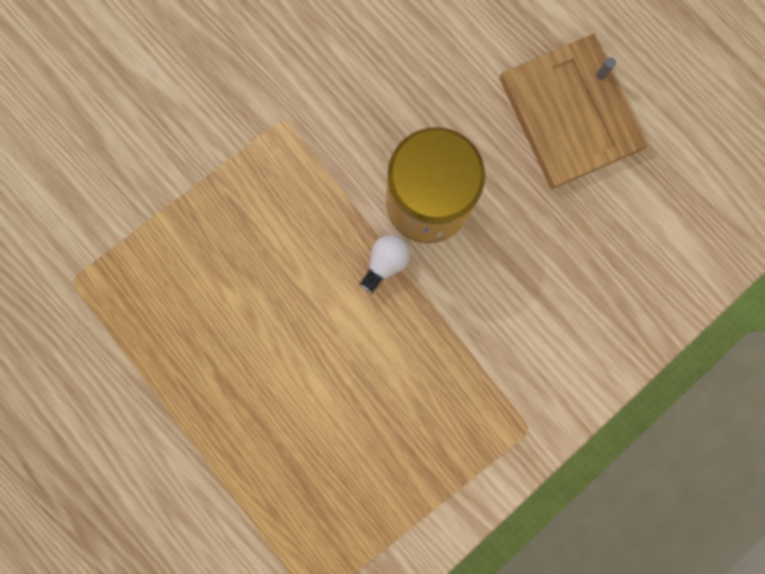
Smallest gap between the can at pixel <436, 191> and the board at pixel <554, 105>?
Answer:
~0.067 metres
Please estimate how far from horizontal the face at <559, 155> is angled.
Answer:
~0°
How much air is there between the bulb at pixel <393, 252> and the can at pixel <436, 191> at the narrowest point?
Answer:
~0.005 metres
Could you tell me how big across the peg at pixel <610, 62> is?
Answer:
~0.009 metres
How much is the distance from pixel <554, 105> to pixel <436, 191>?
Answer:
~0.175 metres
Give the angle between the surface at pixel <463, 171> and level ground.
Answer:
~0°
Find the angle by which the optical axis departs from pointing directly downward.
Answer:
~6°
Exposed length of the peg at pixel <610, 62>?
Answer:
~0.030 metres
